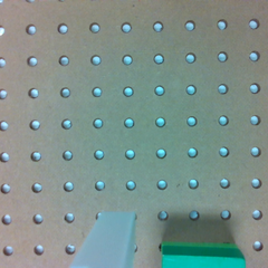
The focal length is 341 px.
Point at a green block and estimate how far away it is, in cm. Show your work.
Location: (199, 255)
Edges: (162, 254), (242, 254)
Size in the image = 242 - 162 = 80 px
Real size ≈ 5.9 cm
Depth = focal length * real size / size in the image = 341 * 5.9 / 80 = 25.1 cm
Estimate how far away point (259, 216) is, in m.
0.28
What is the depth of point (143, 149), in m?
0.27
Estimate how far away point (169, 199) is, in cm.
27.5
